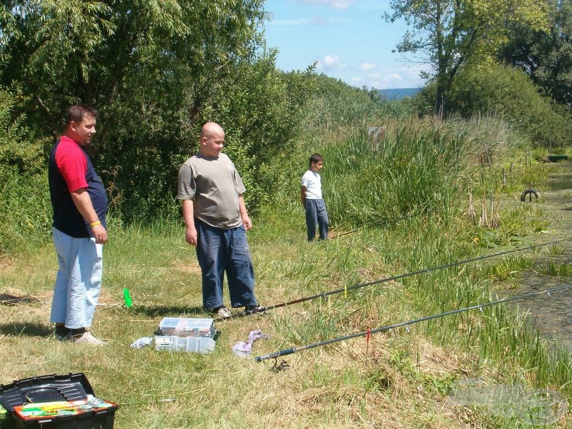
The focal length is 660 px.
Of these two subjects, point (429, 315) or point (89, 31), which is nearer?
point (429, 315)

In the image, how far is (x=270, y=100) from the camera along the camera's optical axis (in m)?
12.6

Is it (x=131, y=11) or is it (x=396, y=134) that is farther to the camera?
(x=396, y=134)

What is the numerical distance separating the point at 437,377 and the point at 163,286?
3237 millimetres

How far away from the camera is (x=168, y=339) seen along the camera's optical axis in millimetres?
4945

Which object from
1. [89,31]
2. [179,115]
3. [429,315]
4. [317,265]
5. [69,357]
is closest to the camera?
[69,357]

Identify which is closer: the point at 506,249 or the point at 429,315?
the point at 429,315

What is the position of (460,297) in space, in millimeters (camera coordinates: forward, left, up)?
(7254, -1914, -912)

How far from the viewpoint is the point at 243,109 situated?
12156 mm

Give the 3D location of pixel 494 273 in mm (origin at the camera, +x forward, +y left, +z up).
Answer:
(9312, -2946, -840)

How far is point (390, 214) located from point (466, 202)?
4.75ft

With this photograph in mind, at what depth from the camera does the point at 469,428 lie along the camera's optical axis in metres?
4.22

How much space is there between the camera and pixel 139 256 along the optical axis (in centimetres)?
842

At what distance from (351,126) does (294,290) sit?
9.68 meters

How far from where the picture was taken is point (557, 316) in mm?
7555

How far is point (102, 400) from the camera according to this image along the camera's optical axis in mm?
3797

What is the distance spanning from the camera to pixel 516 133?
2692 centimetres

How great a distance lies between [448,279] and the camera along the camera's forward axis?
7.89 metres

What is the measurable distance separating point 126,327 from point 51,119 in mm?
6159

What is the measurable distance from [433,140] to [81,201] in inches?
336

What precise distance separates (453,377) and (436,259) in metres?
4.04

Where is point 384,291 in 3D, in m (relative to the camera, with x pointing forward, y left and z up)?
(7.07, -1.05, -0.83)

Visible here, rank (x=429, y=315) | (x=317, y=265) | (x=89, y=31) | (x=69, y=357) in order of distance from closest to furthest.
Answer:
(x=69, y=357) → (x=429, y=315) → (x=317, y=265) → (x=89, y=31)
